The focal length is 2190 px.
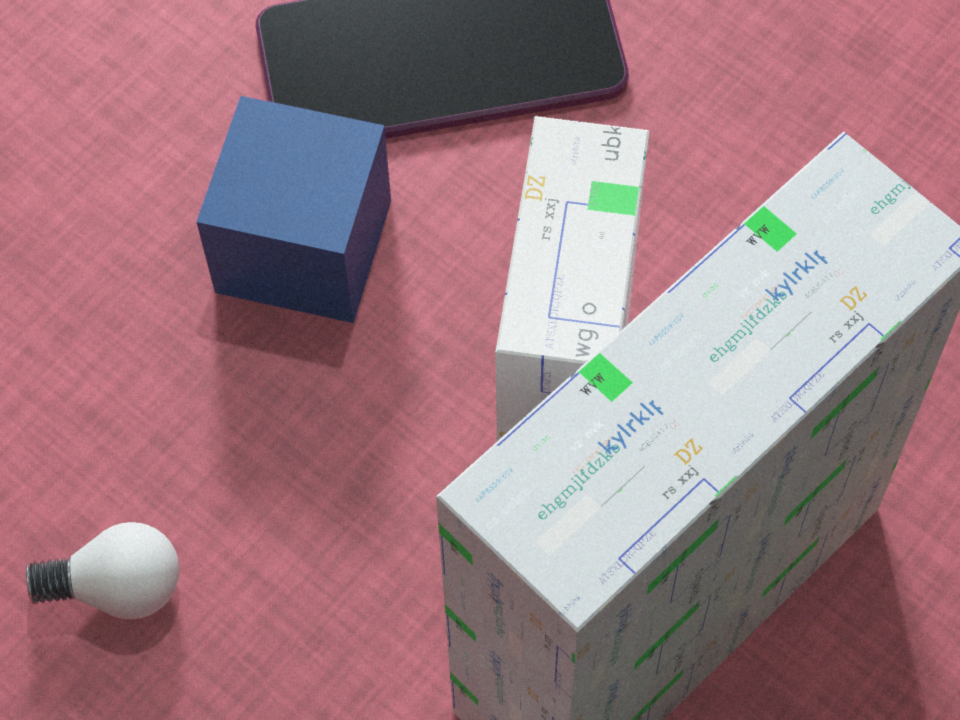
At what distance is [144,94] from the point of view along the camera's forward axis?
3.127 feet

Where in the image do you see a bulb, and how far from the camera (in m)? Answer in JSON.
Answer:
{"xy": [112, 573], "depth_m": 0.819}

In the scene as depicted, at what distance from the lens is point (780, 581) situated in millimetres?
810

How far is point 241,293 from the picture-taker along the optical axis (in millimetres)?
904

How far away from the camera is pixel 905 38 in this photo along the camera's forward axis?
3.153ft

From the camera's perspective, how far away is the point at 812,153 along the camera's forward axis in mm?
936

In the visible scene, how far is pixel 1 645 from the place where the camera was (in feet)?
2.769

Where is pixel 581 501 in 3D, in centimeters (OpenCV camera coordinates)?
(2.9, 4.1, 63.5)

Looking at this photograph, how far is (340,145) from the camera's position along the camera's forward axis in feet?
2.856

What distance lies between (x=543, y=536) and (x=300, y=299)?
0.953ft

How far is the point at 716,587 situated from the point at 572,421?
4.36 inches

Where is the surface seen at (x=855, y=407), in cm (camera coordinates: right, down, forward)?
(11.9, 1.5, 69.2)

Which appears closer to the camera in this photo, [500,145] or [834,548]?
[834,548]

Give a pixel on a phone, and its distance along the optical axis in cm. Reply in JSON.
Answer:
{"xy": [439, 59], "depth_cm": 94.9}

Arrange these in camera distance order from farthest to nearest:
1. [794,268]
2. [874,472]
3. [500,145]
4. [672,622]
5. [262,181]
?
[500,145], [262,181], [874,472], [672,622], [794,268]

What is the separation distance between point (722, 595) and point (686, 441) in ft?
0.385

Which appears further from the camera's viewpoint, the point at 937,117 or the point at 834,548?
the point at 937,117

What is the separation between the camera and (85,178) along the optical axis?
0.935 metres

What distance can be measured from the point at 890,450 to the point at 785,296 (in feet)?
0.494
